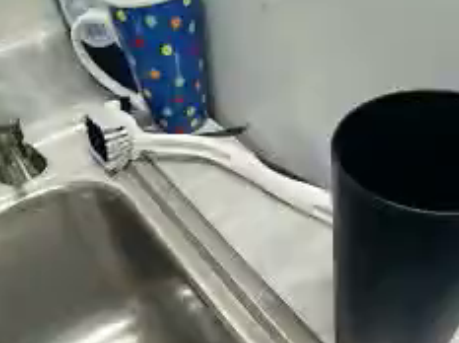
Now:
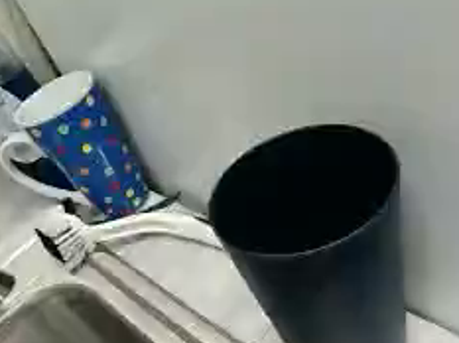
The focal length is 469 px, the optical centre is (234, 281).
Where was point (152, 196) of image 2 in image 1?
[209, 122]
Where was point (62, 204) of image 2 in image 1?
[118, 100]
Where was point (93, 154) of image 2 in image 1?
[170, 58]
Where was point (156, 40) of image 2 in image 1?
out of view
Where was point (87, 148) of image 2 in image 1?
[167, 50]
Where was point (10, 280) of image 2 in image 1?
[42, 162]
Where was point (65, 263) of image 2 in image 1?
[107, 162]
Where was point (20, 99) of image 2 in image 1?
out of view
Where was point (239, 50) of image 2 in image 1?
out of view
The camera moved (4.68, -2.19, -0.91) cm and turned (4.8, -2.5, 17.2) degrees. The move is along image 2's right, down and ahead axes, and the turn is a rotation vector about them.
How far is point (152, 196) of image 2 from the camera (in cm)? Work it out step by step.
Same point in image 1: (209, 122)
Lens distortion: small
With the camera's turn undone = (209, 122) rotated by (-4.8, 2.5, -17.2) degrees = (191, 176)
Shift in x = 191 - 152 = 39 px
Pixels from centre = 191 - 234 = -43 px
Depth = (focal length * move right - pixels from centre * move ahead) / shift = (469 * 4.68 - (-43) * (-0.91)) / 39 = (2194.92 - 39.13) / 39 = 2155.79 / 39 = 55.3 cm
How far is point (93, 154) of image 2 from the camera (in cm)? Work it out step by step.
Same point in image 1: (170, 58)
Lens distortion: small
With the camera's turn undone = (170, 58) rotated by (-4.8, 2.5, -17.2) degrees = (138, 130)
Shift in x = 138 - 93 = 45 px
Pixels from centre = 138 - 234 = -96 px
Depth = (focal length * move right - pixels from centre * move ahead) / shift = (469 * 4.68 - (-96) * (-0.91)) / 45 = (2194.92 - 87.36) / 45 = 2107.56 / 45 = 46.8 cm
